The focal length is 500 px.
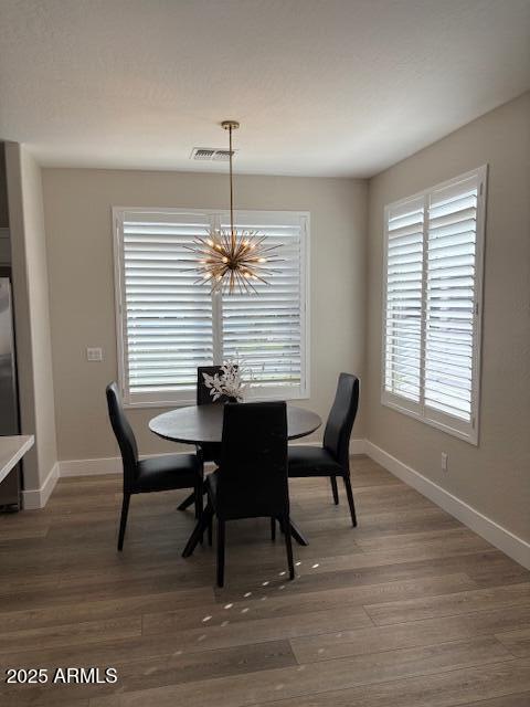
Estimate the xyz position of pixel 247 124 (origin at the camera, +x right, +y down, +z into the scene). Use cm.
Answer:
(-11, -150, 331)

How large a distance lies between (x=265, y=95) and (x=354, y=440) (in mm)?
3405

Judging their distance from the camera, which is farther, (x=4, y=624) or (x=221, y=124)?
(x=221, y=124)

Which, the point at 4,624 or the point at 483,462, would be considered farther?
the point at 483,462

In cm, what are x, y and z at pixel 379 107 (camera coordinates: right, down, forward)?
(70, -149, 306)

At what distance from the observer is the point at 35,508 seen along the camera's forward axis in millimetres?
3854

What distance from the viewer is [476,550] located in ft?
10.4

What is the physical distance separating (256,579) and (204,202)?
3.23 m

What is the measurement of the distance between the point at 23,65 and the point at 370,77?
5.70 feet

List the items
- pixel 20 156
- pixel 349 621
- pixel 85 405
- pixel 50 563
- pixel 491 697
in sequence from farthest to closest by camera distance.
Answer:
pixel 85 405 > pixel 20 156 > pixel 50 563 > pixel 349 621 > pixel 491 697

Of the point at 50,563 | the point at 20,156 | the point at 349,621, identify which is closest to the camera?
the point at 349,621

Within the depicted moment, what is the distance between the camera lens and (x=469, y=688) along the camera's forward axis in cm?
204

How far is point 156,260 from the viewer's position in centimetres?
453

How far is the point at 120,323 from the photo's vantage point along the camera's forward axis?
4527 millimetres

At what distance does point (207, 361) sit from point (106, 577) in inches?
87.2

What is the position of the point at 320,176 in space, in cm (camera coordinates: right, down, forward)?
(53, -168, 478)

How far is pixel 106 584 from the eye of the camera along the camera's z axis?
2814mm

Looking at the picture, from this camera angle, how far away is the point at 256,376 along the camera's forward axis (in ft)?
15.8

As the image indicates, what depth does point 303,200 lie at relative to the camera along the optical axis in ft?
15.8

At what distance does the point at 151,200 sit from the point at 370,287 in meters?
2.22

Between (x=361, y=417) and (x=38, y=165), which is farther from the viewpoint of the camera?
(x=361, y=417)

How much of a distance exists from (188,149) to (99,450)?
2.72 metres

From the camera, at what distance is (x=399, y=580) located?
2.84 meters
